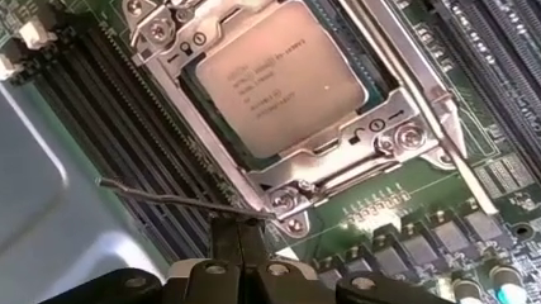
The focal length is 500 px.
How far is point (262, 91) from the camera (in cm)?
15.5
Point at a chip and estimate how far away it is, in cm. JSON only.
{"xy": [280, 81], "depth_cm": 15.2}
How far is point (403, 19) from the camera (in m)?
0.14
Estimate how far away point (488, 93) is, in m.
0.14
